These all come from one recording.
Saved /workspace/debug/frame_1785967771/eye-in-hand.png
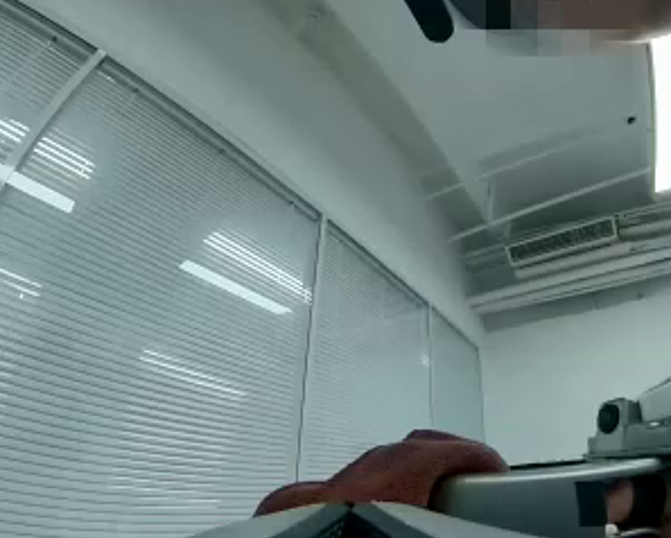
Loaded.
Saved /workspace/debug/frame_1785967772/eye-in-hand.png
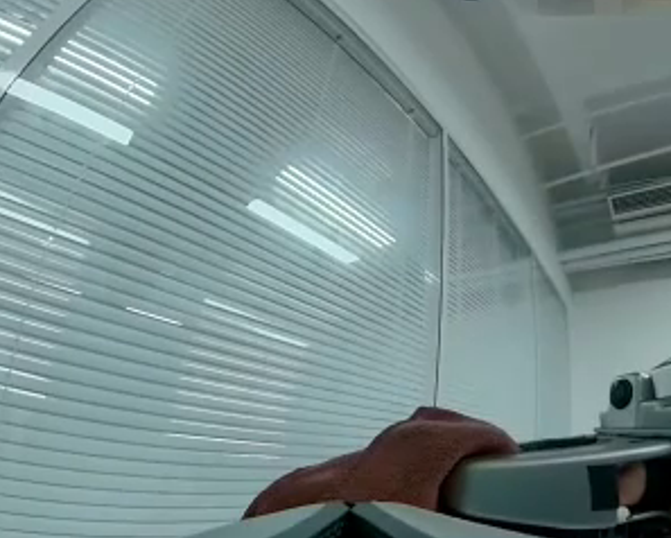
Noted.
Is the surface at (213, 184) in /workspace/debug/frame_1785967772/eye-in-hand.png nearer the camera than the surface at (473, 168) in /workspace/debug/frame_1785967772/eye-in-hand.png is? Yes.
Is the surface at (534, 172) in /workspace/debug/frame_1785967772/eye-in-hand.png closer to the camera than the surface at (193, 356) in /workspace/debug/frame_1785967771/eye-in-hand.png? No.
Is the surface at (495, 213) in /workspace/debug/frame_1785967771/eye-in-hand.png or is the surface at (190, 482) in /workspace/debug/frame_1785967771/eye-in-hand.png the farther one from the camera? The surface at (495, 213) in /workspace/debug/frame_1785967771/eye-in-hand.png.
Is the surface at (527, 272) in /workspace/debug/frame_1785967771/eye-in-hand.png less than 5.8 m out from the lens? Yes.
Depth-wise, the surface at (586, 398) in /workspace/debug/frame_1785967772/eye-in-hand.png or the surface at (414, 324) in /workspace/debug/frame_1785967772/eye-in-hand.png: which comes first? The surface at (414, 324) in /workspace/debug/frame_1785967772/eye-in-hand.png.
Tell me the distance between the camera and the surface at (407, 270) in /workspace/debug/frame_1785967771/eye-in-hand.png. 2.17 m.
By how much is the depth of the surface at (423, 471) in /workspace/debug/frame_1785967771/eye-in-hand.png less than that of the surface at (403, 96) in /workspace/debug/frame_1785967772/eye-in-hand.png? 1.04 m.
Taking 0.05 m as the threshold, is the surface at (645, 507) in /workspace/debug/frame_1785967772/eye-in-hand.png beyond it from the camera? Yes.
